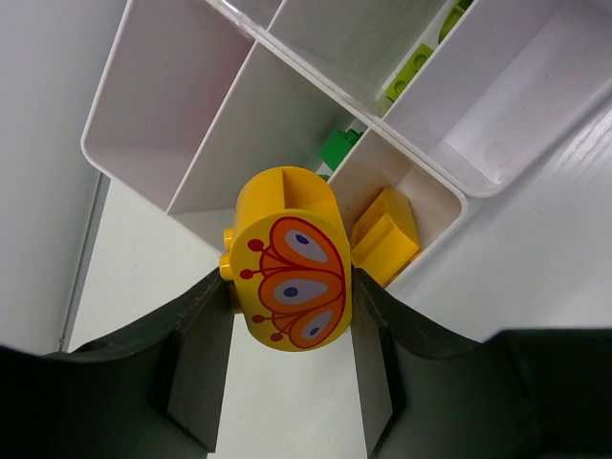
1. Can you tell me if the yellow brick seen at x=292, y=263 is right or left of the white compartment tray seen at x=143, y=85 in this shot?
right
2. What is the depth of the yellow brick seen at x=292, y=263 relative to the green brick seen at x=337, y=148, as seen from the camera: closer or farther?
closer
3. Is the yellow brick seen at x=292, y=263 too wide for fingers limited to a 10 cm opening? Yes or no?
no
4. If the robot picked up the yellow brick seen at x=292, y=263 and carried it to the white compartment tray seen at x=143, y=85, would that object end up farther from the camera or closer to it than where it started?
farther
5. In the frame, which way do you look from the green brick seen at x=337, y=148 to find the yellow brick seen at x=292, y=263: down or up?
down
